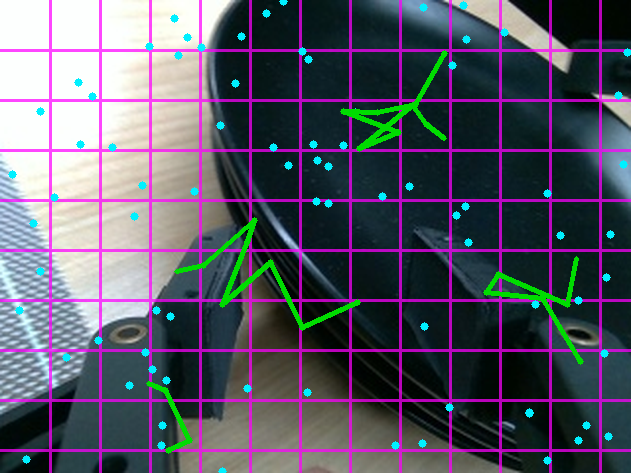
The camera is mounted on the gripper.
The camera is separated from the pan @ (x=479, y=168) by 0.205 metres.
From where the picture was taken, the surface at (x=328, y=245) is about 0.125 metres away.
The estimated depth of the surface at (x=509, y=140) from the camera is 0.220 metres.
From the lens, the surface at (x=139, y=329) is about 0.068 metres away.
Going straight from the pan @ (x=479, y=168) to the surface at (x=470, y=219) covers 0.035 metres.
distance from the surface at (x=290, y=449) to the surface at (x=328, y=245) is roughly 0.058 metres
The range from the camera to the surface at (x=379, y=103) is 0.195 metres.
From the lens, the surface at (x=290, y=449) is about 0.119 metres away.
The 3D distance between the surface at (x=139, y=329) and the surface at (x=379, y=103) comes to 0.159 metres.
